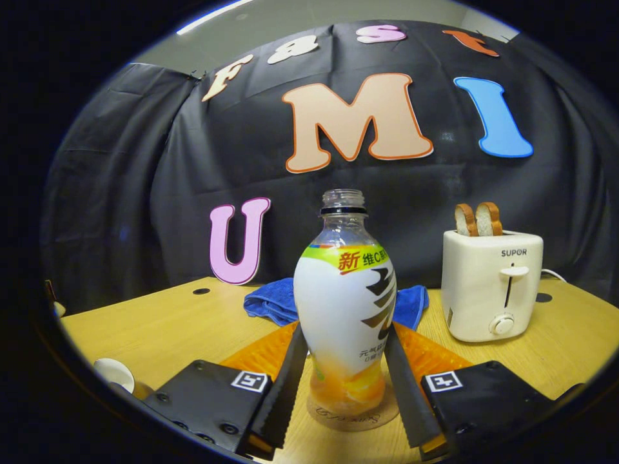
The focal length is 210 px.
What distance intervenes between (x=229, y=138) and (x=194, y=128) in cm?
33.6

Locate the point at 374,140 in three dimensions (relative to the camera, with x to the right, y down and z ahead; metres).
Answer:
(0.141, -0.241, 0.414)

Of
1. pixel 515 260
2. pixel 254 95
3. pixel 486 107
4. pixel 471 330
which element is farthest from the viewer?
pixel 254 95

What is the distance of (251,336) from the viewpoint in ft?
0.95

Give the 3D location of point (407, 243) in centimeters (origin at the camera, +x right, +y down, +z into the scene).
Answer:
(22.5, 2.9, 43.3)

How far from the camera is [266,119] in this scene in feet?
1.77

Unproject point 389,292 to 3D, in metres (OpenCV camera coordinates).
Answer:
(0.043, 0.038, 0.103)

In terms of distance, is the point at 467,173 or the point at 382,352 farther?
the point at 467,173

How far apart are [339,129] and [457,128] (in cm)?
28.7

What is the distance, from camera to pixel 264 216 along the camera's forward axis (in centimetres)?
60.1

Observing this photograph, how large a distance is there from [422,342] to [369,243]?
0.246 ft

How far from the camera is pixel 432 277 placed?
411 millimetres

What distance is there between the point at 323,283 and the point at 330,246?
22 millimetres

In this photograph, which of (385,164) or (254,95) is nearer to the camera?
(385,164)

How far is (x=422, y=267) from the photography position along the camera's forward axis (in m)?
0.42

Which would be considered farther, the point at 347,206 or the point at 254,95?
the point at 254,95

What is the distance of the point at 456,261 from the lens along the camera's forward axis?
0.21 m

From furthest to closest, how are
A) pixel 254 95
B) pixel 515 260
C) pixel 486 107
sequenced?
pixel 254 95 > pixel 486 107 > pixel 515 260

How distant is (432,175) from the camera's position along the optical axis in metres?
0.38

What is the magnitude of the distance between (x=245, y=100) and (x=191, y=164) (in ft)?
1.24

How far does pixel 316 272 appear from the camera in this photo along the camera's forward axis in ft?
0.34

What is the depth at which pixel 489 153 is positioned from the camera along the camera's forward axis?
0.30 metres

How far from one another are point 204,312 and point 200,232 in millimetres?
444
